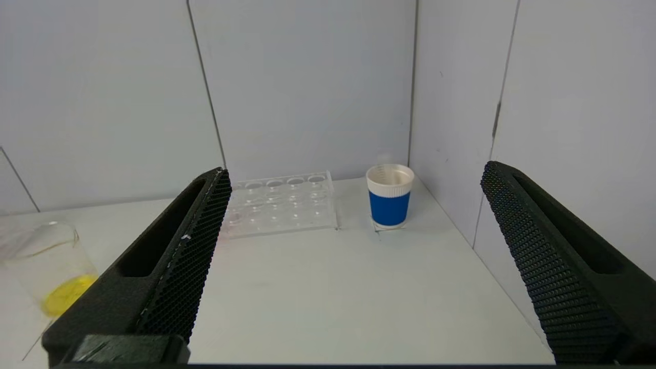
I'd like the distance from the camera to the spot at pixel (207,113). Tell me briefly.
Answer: Somewhere near 641 mm.
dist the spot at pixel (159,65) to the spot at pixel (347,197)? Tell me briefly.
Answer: Roughly 416 mm in a straight line.
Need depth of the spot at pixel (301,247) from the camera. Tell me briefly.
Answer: Around 527 mm.
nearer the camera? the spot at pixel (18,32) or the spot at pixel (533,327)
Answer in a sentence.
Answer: The nearer one is the spot at pixel (533,327).
